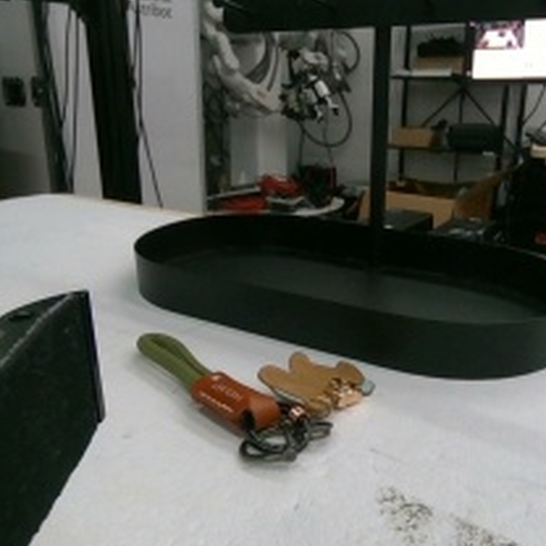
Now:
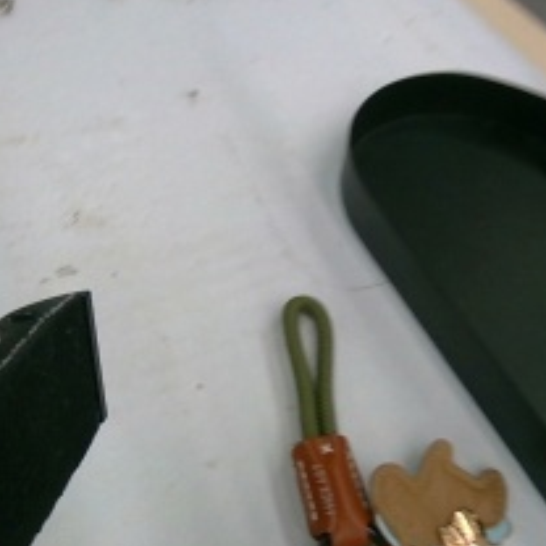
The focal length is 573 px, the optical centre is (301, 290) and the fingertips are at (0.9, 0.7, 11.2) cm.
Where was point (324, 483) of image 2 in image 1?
[226, 389]
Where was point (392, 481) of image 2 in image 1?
[274, 373]
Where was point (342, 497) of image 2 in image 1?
[243, 390]
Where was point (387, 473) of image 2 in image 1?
[268, 371]
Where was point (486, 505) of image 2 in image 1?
[349, 375]
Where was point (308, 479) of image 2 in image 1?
[212, 396]
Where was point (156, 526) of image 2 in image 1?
[99, 478]
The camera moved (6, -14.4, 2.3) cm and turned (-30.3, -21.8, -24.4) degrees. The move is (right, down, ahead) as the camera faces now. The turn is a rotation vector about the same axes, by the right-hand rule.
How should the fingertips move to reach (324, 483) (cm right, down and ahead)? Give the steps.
In image 1: (226, 389)
Lens distortion: small
With the camera's turn undone = (226, 389) rotated by (30.3, 21.8, 24.4) degrees = (481, 87)
Parallax in y = 87 − 483 = -396 px
Pixels from centre = 87 − 290 = -203 px
Depth = (focal length × move down − pixels from centre × move ahead) ÷ parallax = (573 × (-14.4) − (-203) × 2.3) ÷ (-396) = (-8251.2 − (-466.9)) ÷ (-396) = -7784.3 ÷ (-396) = 19.7 cm
Right of the camera = (x − centre x) × depth ÷ focal length = (324 − 301) × 19.7 ÷ 573 = 0.8 cm
Down from the camera = (y − centre y) × depth ÷ focal length = (483 − 290) × 19.7 ÷ 573 = 6.6 cm
From the fingertips = (right, down, depth) − fingertips = (0.8, 6.6, 19.7) − (0.9, 0.7, 11.2) = (-0.1, 5.9, 8.5) cm
Would the fingertips close on that exact spot? no
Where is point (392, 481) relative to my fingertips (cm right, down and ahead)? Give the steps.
In image 1: (274, 373)
Lens distortion: small
With the camera's turn undone = (274, 373) rotated by (30.3, 21.8, 24.4) degrees = (538, 91)
Parallax in y = 91 − 481 = -390 px
Pixels from centre = 91 − 290 = -199 px
Depth = (focal length × move down − pixels from centre × move ahead) ÷ parallax = (573 × (-14.4) − (-199) × 2.3) ÷ (-390) = (-8251.2 − (-457.7)) ÷ (-390) = -7793.5 ÷ (-390) = 20.0 cm
Right of the camera = (x − centre x) × depth ÷ focal length = (392 − 301) × 20.0 ÷ 573 = 3.2 cm
Down from the camera = (y − centre y) × depth ÷ focal length = (481 − 290) × 20.0 ÷ 573 = 6.7 cm
From the fingertips = (right, down, depth) − fingertips = (3.2, 6.7, 20.0) − (0.9, 0.7, 11.2) = (2.3, 6.0, 8.8) cm
Would the fingertips close on that exact spot? no
